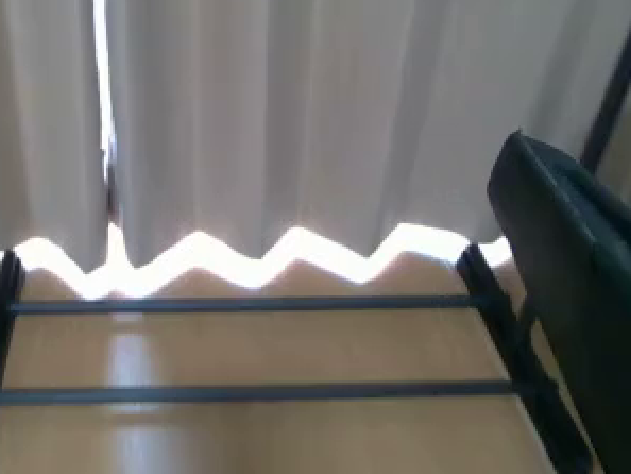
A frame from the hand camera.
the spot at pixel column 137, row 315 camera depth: 101.6 centimeters
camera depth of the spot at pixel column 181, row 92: 93.0 centimeters
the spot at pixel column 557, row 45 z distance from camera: 98.6 centimeters
